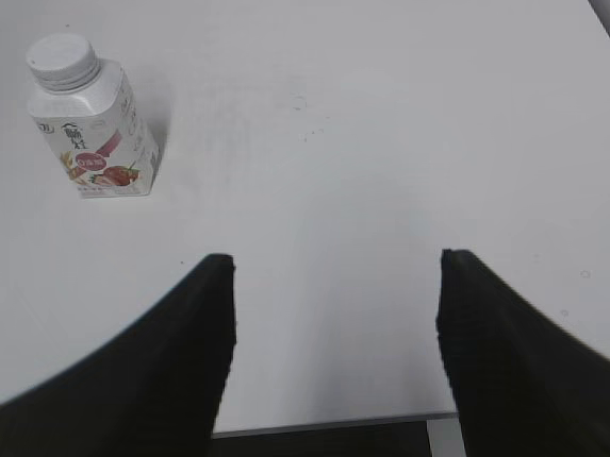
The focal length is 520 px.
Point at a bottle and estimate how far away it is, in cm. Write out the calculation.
Pixel: (94, 133)
Opposite edges: (49, 36), (129, 196)
Size in pixels = √((129 - 49)² + (196 - 36)²) = 179 px
Actual size ≈ 13.5 cm
Distance from the camera = focal length · actual size / size in pixels = 520 · 13.5 / 179 = 39.2 cm
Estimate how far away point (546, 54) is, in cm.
53.9
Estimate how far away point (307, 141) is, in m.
0.464
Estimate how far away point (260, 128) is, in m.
0.473
